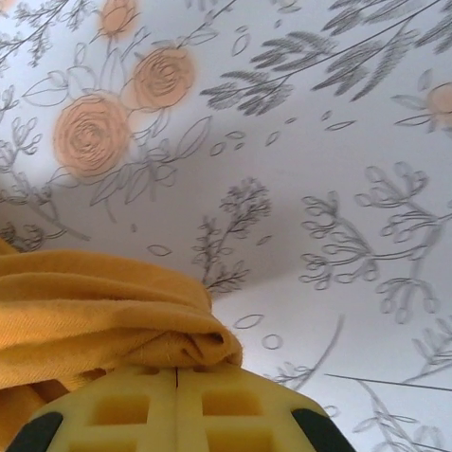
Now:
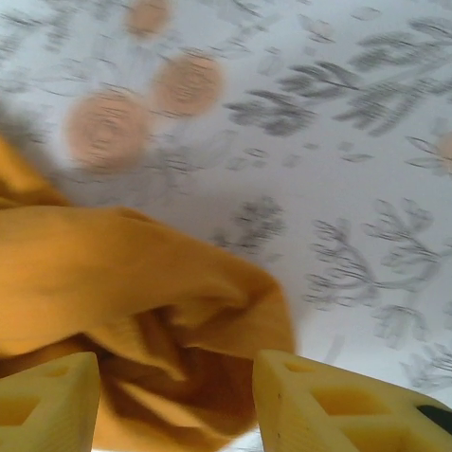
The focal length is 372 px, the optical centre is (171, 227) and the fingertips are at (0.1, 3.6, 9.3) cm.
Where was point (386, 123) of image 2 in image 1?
[368, 85]
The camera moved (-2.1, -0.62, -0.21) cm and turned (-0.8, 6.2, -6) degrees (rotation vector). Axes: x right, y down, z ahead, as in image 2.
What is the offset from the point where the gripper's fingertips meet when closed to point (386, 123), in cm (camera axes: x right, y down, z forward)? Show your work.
In image 1: (368, 85)
Lens distortion: small
With the camera's turn undone = (368, 85) rotated by (0.8, -6.2, 6) degrees = (333, 105)
Shift in x = 333 - 386 = -53 px
Pixels from centre = 333 - 171 = 162 px
Depth = (focal length · move right - pixels from centre · move ahead) / shift = (372 · (-2.1) - 162 · (-0.21)) / (-53) = (-781.2 - (-34.02)) / (-53) = -747.18 / (-53) = 14.1 cm
Right of the camera ≈ 8.3 cm
Down from the camera ≈ -4.0 cm
Offset = (right, down, depth) - fingertips = (8.3, -4.0, 14.1) - (0.1, 3.6, 9.3) = (8.2, -7.6, 4.8) cm
Is that point where the fingertips would close? no
